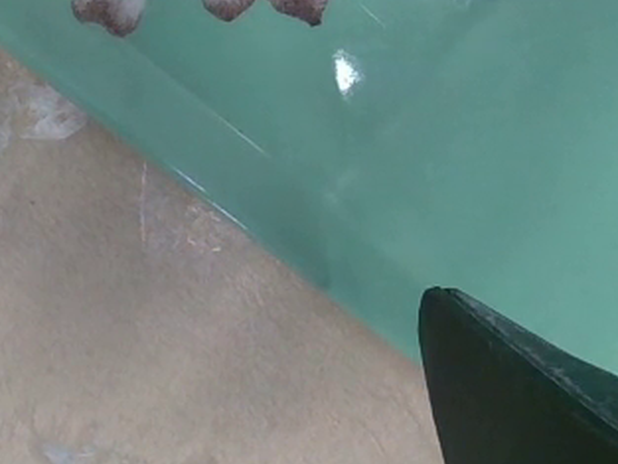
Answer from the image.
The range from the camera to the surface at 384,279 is 201 mm.
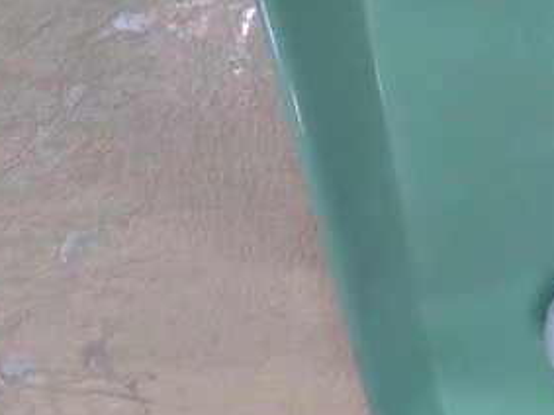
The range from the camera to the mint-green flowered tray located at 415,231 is 155 mm.
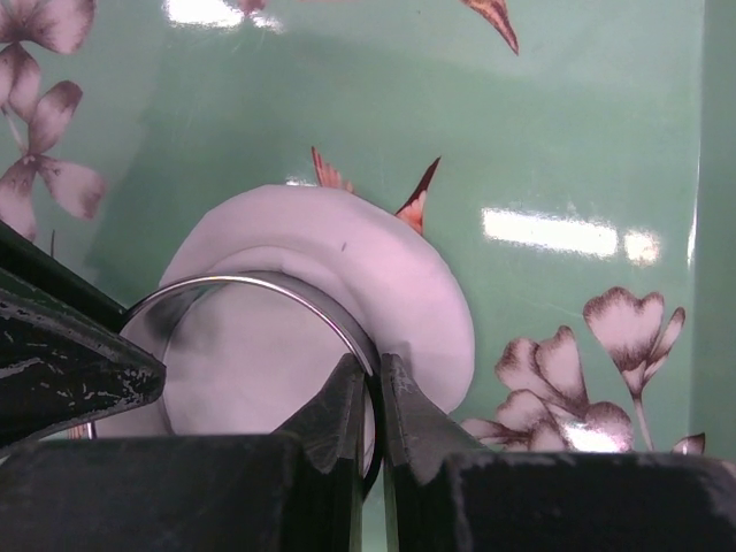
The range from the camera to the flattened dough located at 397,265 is 150 mm.
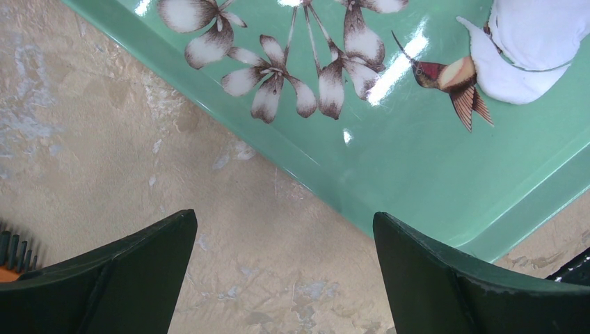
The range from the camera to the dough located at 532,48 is 162 mm.
